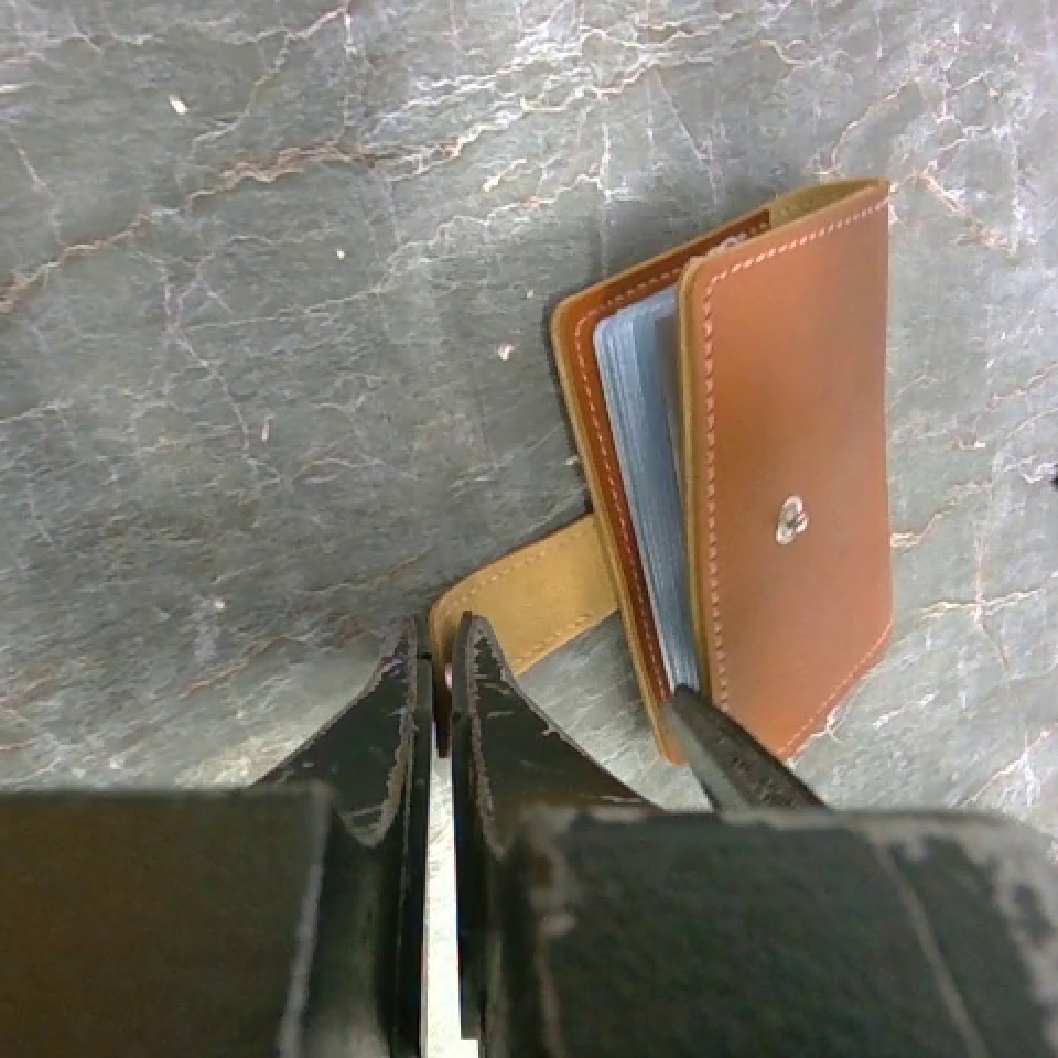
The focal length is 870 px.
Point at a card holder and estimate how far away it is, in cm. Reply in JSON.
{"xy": [779, 292], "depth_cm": 13.8}
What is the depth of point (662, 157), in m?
0.157
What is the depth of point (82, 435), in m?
0.117
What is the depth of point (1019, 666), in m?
0.281
